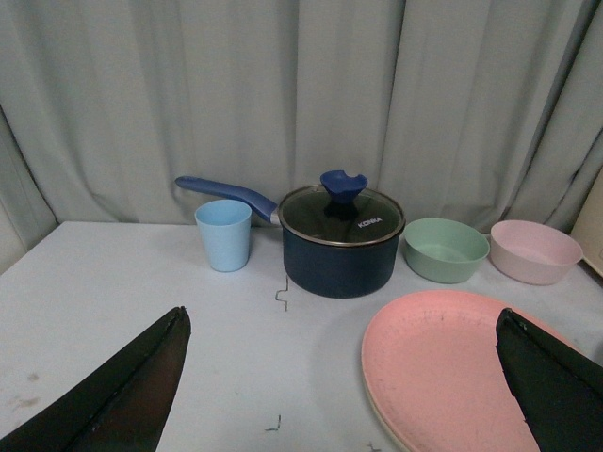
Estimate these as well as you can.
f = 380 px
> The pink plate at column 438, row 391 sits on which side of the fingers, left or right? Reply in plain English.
To center on the pink plate at column 438, row 391, the arm must translate right.
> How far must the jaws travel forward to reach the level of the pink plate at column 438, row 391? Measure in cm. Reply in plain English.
The remaining forward travel before the fingers are even with the pink plate at column 438, row 391 is 16.2 cm.
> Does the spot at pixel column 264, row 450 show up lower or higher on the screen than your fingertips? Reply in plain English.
The spot at pixel column 264, row 450 is lower in the picture.
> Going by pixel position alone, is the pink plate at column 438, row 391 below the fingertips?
Yes.
